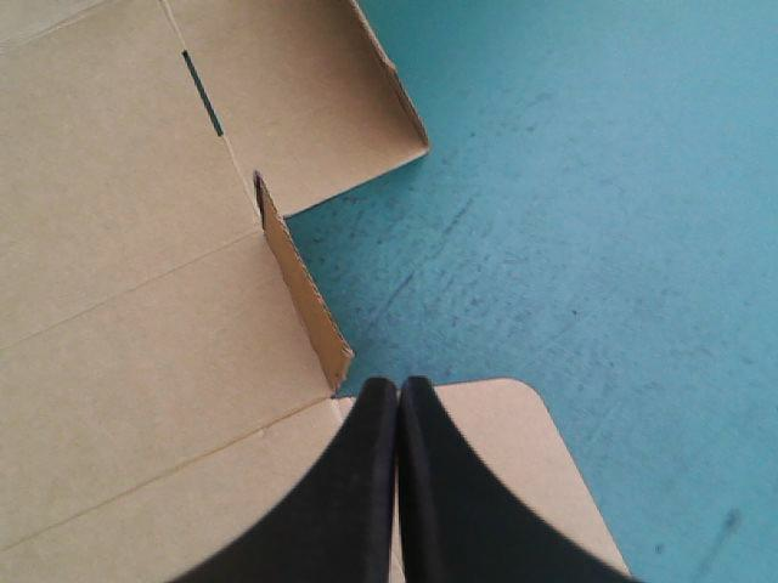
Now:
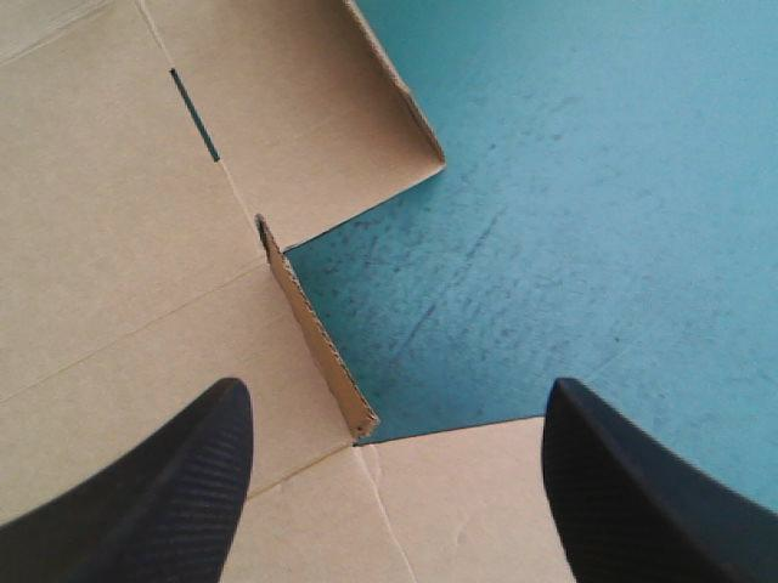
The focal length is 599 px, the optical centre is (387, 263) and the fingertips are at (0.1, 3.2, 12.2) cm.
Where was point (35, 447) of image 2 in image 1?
[37, 389]
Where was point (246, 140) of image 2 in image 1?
[248, 118]
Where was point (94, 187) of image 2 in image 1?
[106, 155]
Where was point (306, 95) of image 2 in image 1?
[305, 80]
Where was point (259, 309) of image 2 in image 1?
[252, 271]
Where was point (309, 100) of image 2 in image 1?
[308, 84]
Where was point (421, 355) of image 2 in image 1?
[397, 319]
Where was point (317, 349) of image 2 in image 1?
[304, 305]
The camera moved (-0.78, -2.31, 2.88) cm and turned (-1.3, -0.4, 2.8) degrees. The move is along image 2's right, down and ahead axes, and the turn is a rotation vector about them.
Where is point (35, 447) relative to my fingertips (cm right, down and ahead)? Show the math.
Same point in image 1: (37, 389)
Lens distortion: small
Corrected for the turn = (37, 389) rotated by (1.3, 0.4, -2.8) degrees = (50, 391)
Shift in y = 391 − 447 = -56 px
Pixels from centre = 391 − 263 = 128 px
Depth = (focal length × move down − pixels from centre × move ahead) ÷ shift = (599 × (-2.31) − 128 × 2.88) ÷ (-56) = (-1383.69 − 368.64) ÷ (-56) = -1752.33 ÷ (-56) = 31.3 cm
Right of the camera ≈ -18.2 cm
Down from the camera ≈ 9.5 cm
Offset = (right, down, depth) − fingertips = (-18.2, 9.5, 31.3) − (0.1, 3.2, 12.2) = (-18.3, 6.3, 19.1) cm
Between the fingers? no
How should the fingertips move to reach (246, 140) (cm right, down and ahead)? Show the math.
Same point in image 1: (248, 118)
Lens distortion: small
Corrected for the turn = (248, 118) rotated by (1.3, 0.4, -2.8) degrees = (244, 111)
Shift in y = 111 − 140 = -29 px
Pixels from centre = 111 − 263 = -152 px
Depth = (focal length × move down − pixels from centre × move ahead) ÷ shift = (599 × (-2.31) − (-152) × 2.88) ÷ (-29) = (-1383.69 − (-437.76)) ÷ (-29) = -945.93 ÷ (-29) = 32.6 cm
Right of the camera = (x − centre x) × depth ÷ focal length = (246 − 387) × 32.6 ÷ 599 = -7.7 cm
Down from the camera = (y − centre y) × depth ÷ focal length = (140 − 263) × 32.6 ÷ 599 = -6.7 cm
Offset = (right, down, depth) − fingertips = (-7.7, -6.7, 32.6) − (0.1, 3.2, 12.2) = (-7.8, -9.9, 20.4) cm
Between the fingers? no
